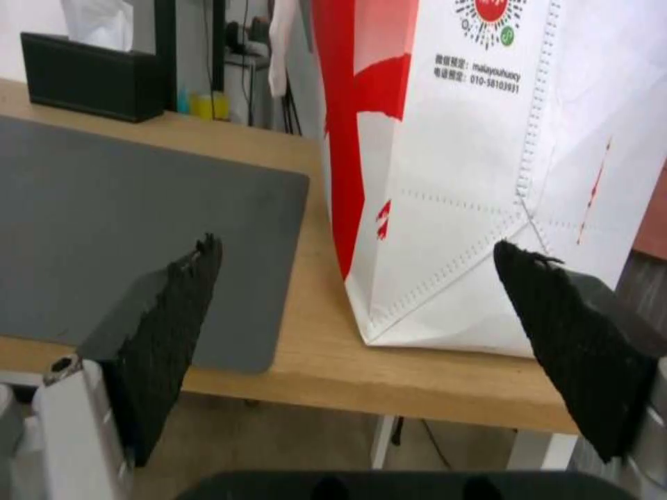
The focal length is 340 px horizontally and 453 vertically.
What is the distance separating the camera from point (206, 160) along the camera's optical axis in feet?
1.791

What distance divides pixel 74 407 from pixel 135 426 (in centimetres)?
1.6

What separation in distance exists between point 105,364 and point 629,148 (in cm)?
30.8

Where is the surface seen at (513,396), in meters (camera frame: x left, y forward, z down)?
(-0.134, 0.251, 0.082)

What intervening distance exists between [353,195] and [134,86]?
57.8 centimetres

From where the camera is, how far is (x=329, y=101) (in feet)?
0.896

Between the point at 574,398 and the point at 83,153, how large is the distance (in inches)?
22.38

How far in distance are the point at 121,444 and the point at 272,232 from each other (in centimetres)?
32.2

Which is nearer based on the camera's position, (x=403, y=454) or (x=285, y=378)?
(x=285, y=378)

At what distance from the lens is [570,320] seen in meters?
0.092

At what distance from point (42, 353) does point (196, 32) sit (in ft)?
3.653

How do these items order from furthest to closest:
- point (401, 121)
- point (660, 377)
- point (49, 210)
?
point (49, 210)
point (401, 121)
point (660, 377)

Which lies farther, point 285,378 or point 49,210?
point 49,210

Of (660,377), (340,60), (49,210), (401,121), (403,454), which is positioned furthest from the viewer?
(403,454)

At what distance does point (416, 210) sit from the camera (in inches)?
9.41

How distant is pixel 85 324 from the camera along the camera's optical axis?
0.771ft

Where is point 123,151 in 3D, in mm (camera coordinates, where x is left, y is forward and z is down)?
(317, 502, -112)

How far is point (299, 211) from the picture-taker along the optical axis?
0.457m

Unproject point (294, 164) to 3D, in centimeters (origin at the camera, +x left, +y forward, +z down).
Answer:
(7.3, 62.5, -11.8)

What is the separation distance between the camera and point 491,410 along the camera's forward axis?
251 mm

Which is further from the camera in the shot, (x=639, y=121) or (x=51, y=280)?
(x=51, y=280)

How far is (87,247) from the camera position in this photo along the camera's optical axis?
307 millimetres

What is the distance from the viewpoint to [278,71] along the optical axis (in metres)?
0.310
